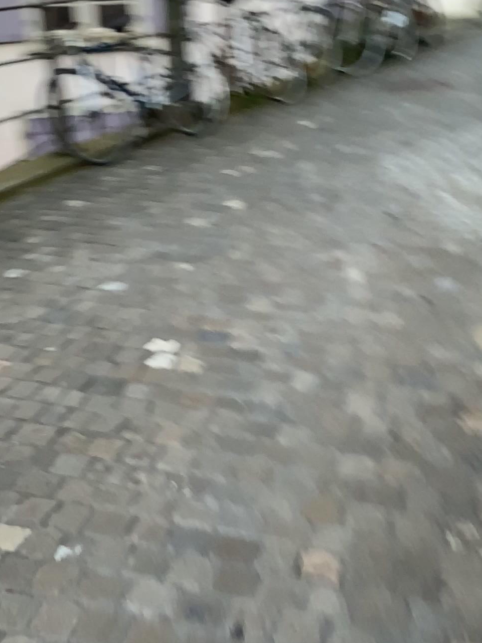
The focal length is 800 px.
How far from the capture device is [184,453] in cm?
215

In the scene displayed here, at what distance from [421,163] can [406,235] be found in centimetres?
127

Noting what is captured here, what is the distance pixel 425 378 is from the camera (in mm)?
2472

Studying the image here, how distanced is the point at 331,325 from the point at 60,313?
1018mm

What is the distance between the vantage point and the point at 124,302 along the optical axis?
310cm

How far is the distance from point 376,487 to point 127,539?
618 mm

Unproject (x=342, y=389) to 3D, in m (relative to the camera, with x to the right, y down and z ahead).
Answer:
(0.30, 0.20, 2.44)

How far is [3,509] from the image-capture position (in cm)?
192

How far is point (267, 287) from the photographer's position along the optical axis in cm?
318

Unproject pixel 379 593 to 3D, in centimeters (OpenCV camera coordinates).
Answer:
(28, 56, 166)

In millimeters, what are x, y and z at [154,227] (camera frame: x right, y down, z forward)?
(-433, -468, 3989)

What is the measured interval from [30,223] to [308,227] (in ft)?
4.78

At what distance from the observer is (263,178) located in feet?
15.4

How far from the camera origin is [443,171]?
15.1 feet

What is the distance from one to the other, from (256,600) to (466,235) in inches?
94.6

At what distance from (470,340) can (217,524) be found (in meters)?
1.23

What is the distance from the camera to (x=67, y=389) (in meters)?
2.47

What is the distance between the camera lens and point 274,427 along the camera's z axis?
2260mm
